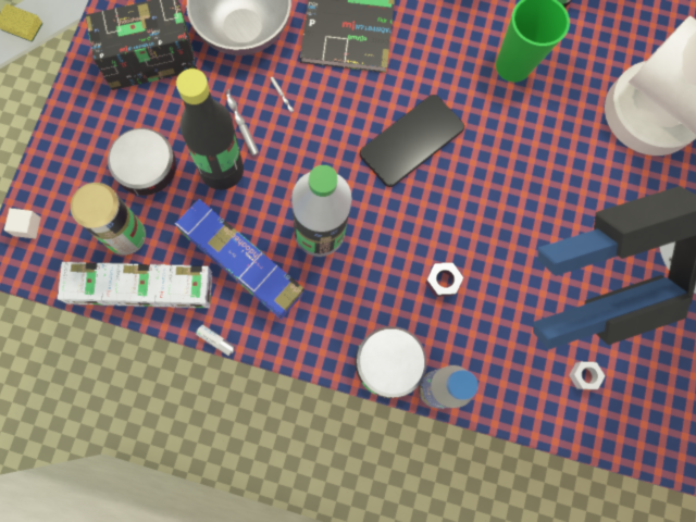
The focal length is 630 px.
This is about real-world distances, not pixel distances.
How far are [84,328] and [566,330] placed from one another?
4.887 ft

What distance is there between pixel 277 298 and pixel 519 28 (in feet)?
1.60

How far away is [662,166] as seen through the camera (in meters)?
0.89

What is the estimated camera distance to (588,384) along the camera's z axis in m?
0.79

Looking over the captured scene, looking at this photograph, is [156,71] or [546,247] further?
[156,71]

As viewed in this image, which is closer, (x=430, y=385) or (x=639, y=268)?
(x=430, y=385)

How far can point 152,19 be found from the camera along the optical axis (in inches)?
31.70

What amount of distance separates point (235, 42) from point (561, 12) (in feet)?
1.42

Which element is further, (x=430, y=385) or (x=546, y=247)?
(x=430, y=385)

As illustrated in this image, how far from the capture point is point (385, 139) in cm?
86.3

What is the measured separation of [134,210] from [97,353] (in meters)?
0.97

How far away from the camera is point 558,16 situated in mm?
823

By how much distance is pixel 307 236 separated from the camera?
29.45 inches

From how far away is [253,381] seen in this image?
65.79 inches

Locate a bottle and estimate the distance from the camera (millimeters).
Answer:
(321, 211), 677 millimeters

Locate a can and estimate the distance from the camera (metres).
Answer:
(390, 362), 0.766 metres

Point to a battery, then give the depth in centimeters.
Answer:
(215, 339), 77.9 centimeters

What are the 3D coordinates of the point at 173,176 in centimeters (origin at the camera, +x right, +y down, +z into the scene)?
(-23.4, -11.3, 83.4)

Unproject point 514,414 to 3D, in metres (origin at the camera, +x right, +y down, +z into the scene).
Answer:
(0.205, 0.190, 0.796)

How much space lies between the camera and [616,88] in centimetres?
87.5

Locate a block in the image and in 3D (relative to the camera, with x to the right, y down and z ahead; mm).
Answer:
(22, 223), at (-416, -48, 782)
